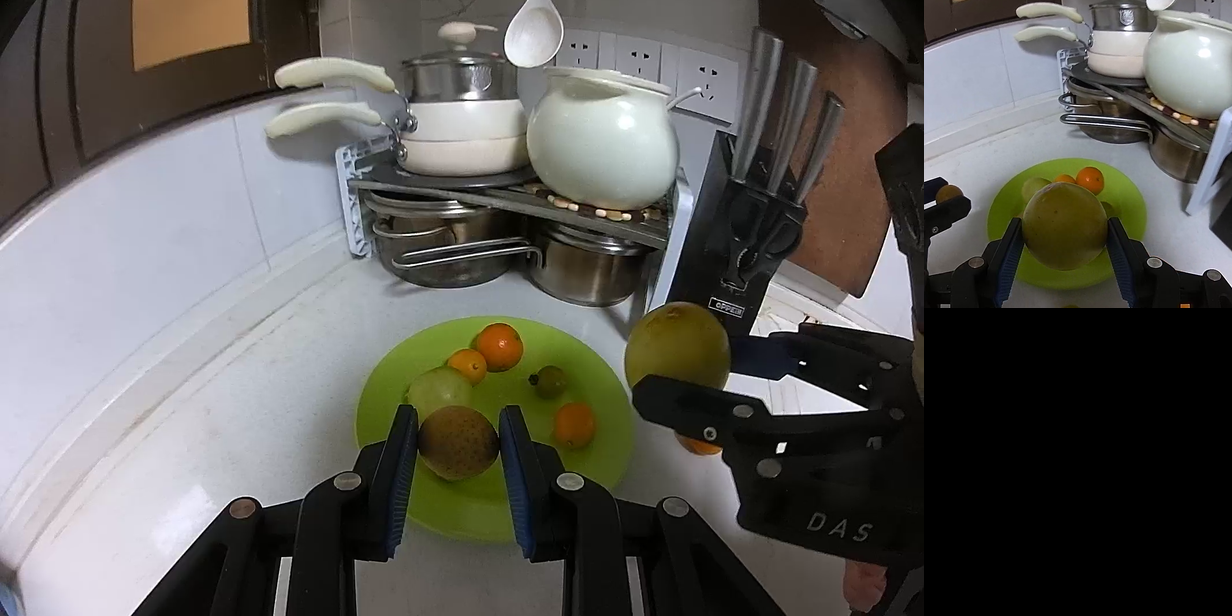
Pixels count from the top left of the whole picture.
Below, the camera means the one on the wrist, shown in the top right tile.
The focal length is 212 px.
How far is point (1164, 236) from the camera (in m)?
0.255
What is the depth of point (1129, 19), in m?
0.286
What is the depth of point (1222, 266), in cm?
19.9
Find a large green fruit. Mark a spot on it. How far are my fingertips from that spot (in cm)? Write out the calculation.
Where the fingertips would meet: pixel (1066, 223), depth ≈ 12.9 cm
Large green fruit: pixel (1063, 226), depth ≈ 9.5 cm
Ahead = object depth − fingertip depth = 9.5 − 12.9 = -3.4 cm
Right of the fingertips ≈ -0.1 cm
Down from the fingertips ≈ -0.8 cm
Distance = √(ahead² + right² + down²) = √((-3.4)² + (-0.1)² + (-0.8)²) = 3.5 cm
